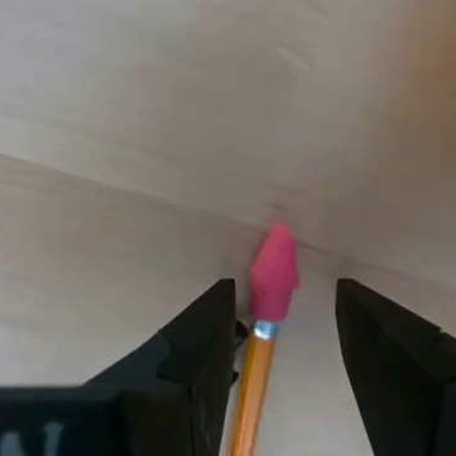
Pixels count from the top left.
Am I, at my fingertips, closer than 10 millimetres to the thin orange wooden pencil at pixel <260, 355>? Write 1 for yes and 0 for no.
0
